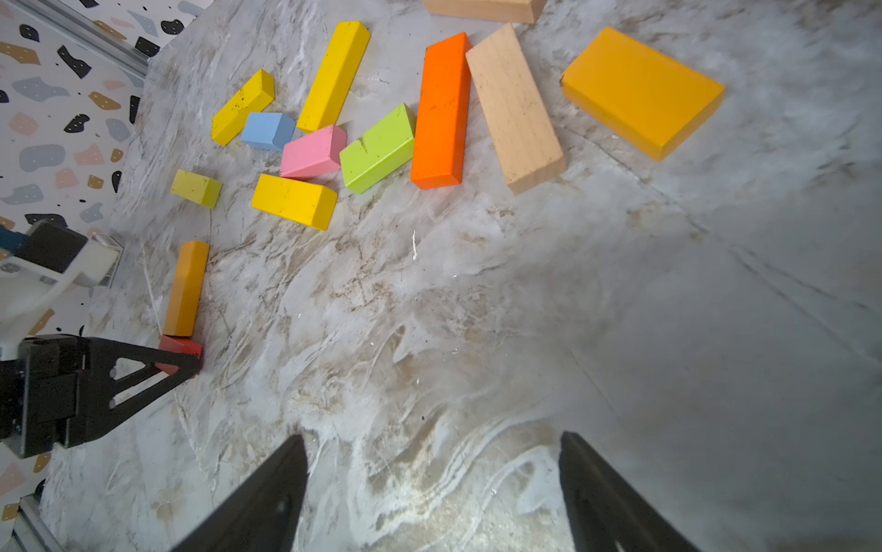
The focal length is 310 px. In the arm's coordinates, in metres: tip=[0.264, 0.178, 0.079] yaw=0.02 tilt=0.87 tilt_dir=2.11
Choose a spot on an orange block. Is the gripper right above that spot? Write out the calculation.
Orange block: pixel (439, 148)
Going straight down, the gripper lands at: (505, 419)
Gap right in the image ≈ -0.026 m
Gap up in the image ≈ 0.139 m
Image right, in the arm's axes = (cos(yaw), sin(yaw)) = (cos(0.02), sin(0.02)) = (1.000, 0.020)
Image up, in the arm's axes = (-sin(yaw), cos(yaw)) = (-0.020, 1.000)
Move = gap right · image right + gap up · image up = -0.026 · (1.000, 0.020) + 0.139 · (-0.020, 1.000) = (-0.029, 0.138) m
Goal = tip + move = (0.264, 0.178) + (-0.029, 0.138) = (0.235, 0.316) m
Length of the move = √((-0.029)² + 0.138²) = 0.141 m
Lined up (within 0.02 m)? 0.141 ≥ 0.02, so no
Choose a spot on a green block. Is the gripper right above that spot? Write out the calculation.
Green block: pixel (372, 158)
Going straight down, the gripper lands at: (505, 419)
Gap right in the image ≈ -0.078 m
Gap up in the image ≈ 0.149 m
Image right, in the arm's axes = (cos(yaw), sin(yaw)) = (cos(0.02), sin(0.02)) = (1.000, 0.020)
Image up, in the arm's axes = (-sin(yaw), cos(yaw)) = (-0.020, 1.000)
Move = gap right · image right + gap up · image up = -0.078 · (1.000, 0.020) + 0.149 · (-0.020, 1.000) = (-0.081, 0.147) m
Goal = tip + move = (0.264, 0.178) + (-0.081, 0.147) = (0.183, 0.325) m
Length of the move = √((-0.081)² + 0.147²) = 0.168 m
Lined up (within 0.02 m)? 0.168 ≥ 0.02, so no
